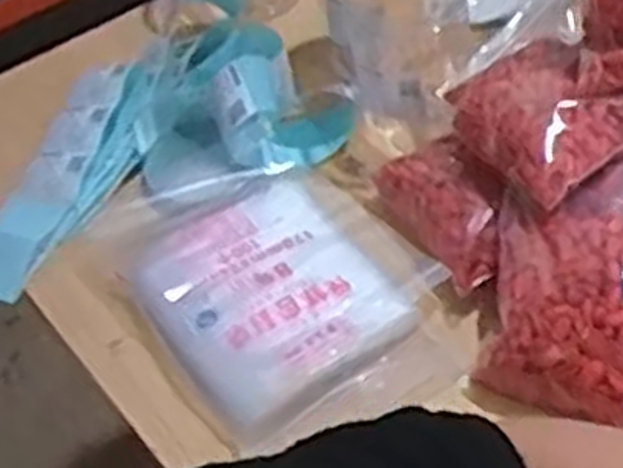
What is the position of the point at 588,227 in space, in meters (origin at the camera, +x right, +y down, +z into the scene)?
(0.193, -0.005, 0.736)

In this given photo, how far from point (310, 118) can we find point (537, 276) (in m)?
0.325

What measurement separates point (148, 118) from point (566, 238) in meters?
0.403

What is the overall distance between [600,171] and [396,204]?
0.164 metres

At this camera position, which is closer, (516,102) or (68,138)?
(516,102)

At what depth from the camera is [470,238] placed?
0.801 m

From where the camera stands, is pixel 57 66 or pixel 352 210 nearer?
pixel 352 210

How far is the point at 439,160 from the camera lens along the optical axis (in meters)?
0.858

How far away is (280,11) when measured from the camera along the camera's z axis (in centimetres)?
111.4

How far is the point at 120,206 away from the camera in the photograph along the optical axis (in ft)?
2.952

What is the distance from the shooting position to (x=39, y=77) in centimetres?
118.8

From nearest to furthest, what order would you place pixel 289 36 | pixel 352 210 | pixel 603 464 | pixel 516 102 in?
pixel 603 464, pixel 516 102, pixel 352 210, pixel 289 36

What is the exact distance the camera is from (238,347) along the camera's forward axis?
0.780 m

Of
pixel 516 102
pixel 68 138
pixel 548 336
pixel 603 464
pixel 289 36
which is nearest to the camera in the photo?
pixel 603 464

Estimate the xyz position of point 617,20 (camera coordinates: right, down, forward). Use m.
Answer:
(0.219, -0.154, 0.758)

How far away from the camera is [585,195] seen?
78.2 cm

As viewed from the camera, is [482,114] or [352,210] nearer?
[482,114]

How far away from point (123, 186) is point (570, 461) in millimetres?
676

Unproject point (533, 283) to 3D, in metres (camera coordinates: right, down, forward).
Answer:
(0.153, 0.034, 0.732)

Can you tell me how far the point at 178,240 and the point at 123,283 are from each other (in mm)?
57

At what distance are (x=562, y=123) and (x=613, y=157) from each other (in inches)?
1.89

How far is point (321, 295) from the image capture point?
799mm

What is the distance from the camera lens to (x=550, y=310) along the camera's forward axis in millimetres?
718
